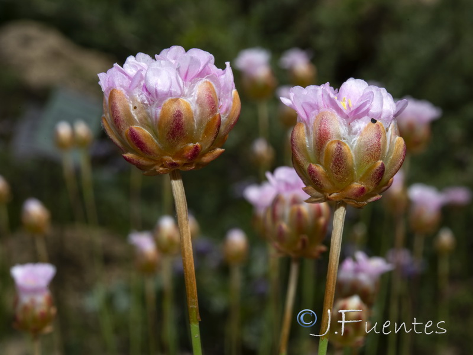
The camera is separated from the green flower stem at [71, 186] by 342 millimetres.
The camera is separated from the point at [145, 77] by 159 millimetres.
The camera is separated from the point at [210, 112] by 160 millimetres.
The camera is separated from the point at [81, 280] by 371 millimetres.
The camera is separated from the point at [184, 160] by 160 millimetres.
